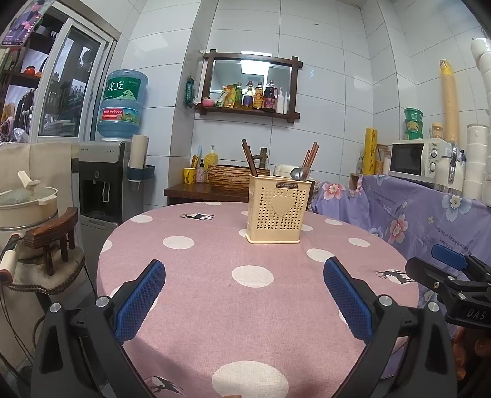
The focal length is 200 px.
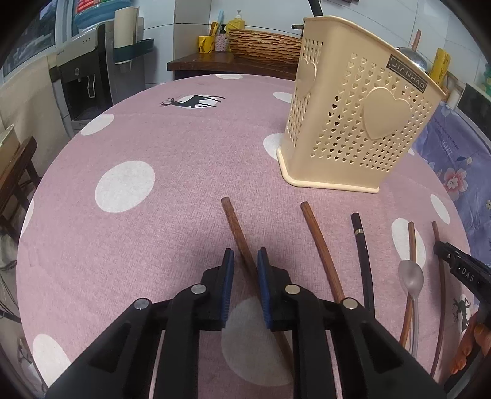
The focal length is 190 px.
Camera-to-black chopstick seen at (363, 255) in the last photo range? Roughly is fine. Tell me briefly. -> 136 mm or so.
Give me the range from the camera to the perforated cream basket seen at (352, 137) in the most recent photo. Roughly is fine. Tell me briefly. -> It's roughly 135 mm from the lens.
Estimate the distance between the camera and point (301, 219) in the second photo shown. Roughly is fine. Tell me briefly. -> It's about 158 mm away.
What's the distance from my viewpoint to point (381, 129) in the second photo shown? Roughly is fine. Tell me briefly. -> Depth: 122 mm.
